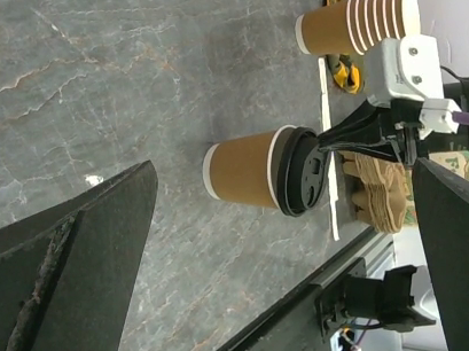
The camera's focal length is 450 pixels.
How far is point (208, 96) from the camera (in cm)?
49.2
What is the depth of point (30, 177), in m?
0.312
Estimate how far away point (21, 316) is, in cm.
7.4
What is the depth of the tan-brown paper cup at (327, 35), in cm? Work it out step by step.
Real size ≈ 6.9 cm
Opposite edges: (326, 6), (329, 53)
Apparent size = √((329 − 326)² + (53 − 6)²) = 47 px
Distance = focal length × real size / apparent size = 450 × 6.9 / 47 = 66.1 cm
